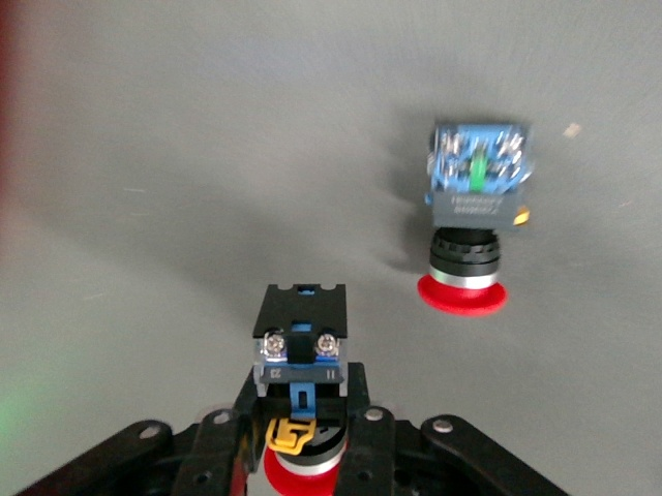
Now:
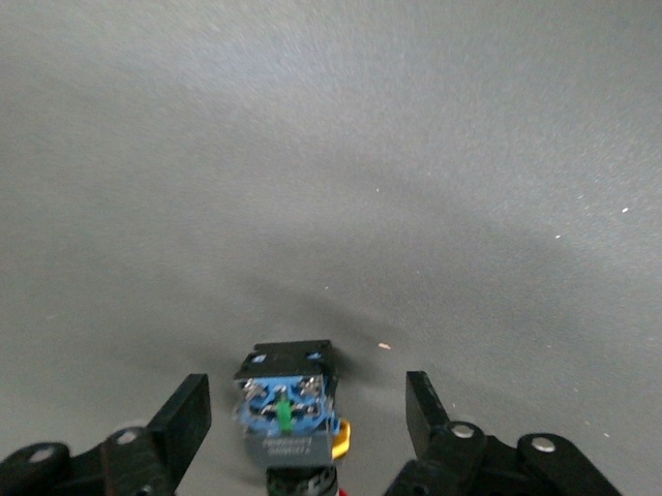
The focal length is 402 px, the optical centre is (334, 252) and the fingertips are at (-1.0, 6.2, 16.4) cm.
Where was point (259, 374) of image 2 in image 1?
[464, 123]
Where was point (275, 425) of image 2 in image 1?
[466, 183]
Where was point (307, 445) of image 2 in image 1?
[496, 206]
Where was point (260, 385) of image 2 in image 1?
[460, 139]
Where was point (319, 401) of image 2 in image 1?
[517, 163]
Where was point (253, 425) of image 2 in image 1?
[445, 181]
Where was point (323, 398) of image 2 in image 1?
[521, 160]
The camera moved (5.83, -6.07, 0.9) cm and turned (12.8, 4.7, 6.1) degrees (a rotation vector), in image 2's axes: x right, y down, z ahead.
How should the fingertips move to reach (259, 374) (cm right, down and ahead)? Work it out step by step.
Match in image 1: (464, 123)
Lens distortion: small
Without the rotation = (464, 123) rotated by (-12.8, -4.7, -6.1) degrees = (414, 208)
Shift in y = 208 - 374 = -166 px
Pixels from centre = 208 - 252 = -44 px
Depth = (focal length * move down - pixels from centre * move ahead) / shift = (402 * (-6.07) - (-44) * 0.9) / (-166) = (-2440.14 - (-39.6)) / (-166) = -2400.54 / (-166) = 14.5 cm
Right of the camera = (x - centre x) * depth / focal length = (259 - 334) * 14.5 / 402 = -2.7 cm
Down from the camera = (y - centre y) * depth / focal length = (374 - 252) * 14.5 / 402 = 4.4 cm
Offset = (right, down, depth) - fingertips = (-2.7, 4.4, 14.5) - (-1.0, 6.2, 16.4) = (-1.7, -1.8, -1.9) cm
Would closing now pinch that exact spot? no
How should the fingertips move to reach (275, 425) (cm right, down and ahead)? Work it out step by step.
Match in image 1: (466, 183)
Lens distortion: small
Without the rotation = (466, 183) rotated by (-12.8, -4.7, -6.1) degrees = (425, 263)
Shift in y = 263 - 425 = -162 px
Pixels from centre = 263 - 252 = 11 px
Depth = (focal length * move down - pixels from centre * move ahead) / shift = (402 * (-6.07) - 11 * 0.9) / (-162) = (-2440.14 - 9.9) / (-162) = -2450.04 / (-162) = 15.1 cm
Right of the camera = (x - centre x) * depth / focal length = (275 - 334) * 15.1 / 402 = -2.2 cm
Down from the camera = (y - centre y) * depth / focal length = (425 - 252) * 15.1 / 402 = 6.5 cm
Offset = (right, down, depth) - fingertips = (-2.2, 6.5, 15.1) - (-1.0, 6.2, 16.4) = (-1.2, 0.3, -1.3) cm
Would closing now pinch that exact spot? yes
